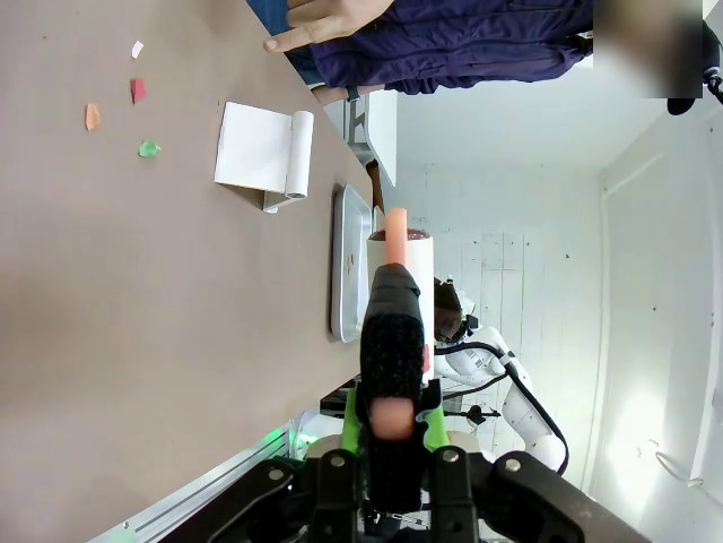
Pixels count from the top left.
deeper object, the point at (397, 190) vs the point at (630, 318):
The point at (397, 190).
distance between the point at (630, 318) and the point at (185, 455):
3.54 m.
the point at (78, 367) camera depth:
0.25 m.
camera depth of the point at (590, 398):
3.37 m.
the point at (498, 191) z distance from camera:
3.70 m.
